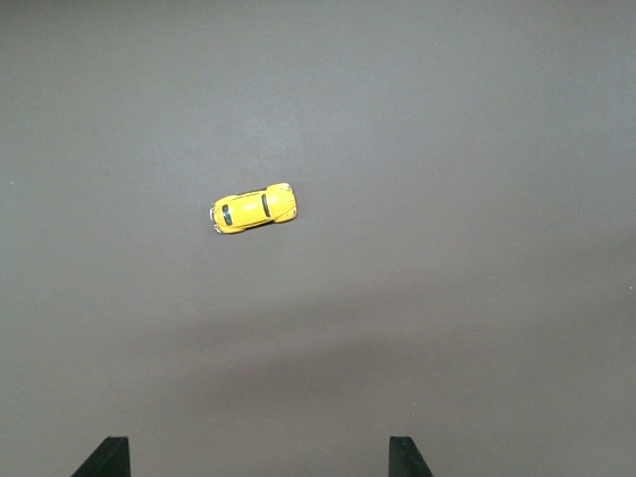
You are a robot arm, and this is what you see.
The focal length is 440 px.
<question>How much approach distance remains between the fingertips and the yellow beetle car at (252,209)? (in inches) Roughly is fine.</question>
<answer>16 inches</answer>
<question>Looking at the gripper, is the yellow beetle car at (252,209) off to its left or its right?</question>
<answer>left</answer>
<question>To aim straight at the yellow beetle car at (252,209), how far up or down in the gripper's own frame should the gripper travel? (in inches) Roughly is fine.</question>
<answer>up by 4 inches</answer>
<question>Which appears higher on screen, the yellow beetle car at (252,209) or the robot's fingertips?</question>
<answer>the yellow beetle car at (252,209)</answer>
